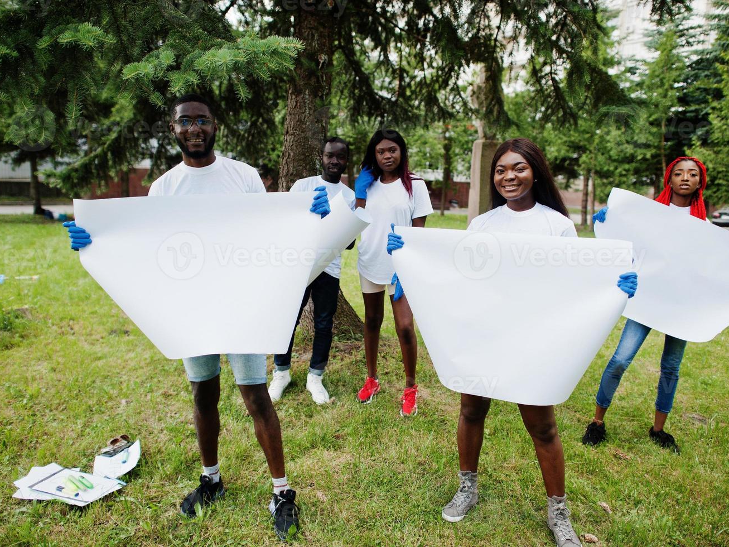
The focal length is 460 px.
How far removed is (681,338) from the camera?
9.61 feet

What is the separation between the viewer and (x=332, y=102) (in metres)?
6.27

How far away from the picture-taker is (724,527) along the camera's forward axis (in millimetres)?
2365

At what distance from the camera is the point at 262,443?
92.0 inches

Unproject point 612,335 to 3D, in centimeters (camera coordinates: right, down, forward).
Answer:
(306, 77, 570)

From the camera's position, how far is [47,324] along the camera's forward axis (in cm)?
536

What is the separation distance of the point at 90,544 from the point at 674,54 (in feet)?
57.7

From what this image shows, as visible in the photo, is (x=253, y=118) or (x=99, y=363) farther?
(x=253, y=118)

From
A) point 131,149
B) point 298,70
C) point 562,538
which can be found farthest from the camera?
point 131,149

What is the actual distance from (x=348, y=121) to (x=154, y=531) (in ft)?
16.7

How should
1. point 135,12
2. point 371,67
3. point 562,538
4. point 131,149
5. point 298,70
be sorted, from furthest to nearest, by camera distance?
point 371,67, point 131,149, point 298,70, point 135,12, point 562,538

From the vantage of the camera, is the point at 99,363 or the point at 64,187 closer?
the point at 99,363

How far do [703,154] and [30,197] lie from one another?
36.5 meters

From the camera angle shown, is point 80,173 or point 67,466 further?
point 80,173

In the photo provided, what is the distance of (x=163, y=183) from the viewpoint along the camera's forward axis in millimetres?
2451

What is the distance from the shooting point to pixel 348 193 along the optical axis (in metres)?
3.43

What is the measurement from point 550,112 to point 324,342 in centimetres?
350

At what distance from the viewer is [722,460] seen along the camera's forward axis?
295cm

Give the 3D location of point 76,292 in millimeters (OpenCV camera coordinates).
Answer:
(-4149, 270, 6711)

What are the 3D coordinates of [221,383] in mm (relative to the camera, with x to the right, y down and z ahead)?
(-1222, 944, 3983)

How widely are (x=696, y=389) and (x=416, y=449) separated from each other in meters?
2.79

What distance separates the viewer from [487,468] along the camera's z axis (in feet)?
9.31

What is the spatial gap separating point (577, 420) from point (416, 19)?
4189mm
